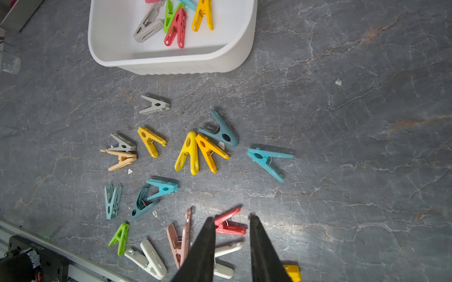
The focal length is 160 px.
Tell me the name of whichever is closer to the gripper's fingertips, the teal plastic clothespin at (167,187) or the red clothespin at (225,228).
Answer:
the red clothespin
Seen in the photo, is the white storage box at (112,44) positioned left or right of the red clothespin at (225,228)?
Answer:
left
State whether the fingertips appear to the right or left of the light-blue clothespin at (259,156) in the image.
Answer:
left
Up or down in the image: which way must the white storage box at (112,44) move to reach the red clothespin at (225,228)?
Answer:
down
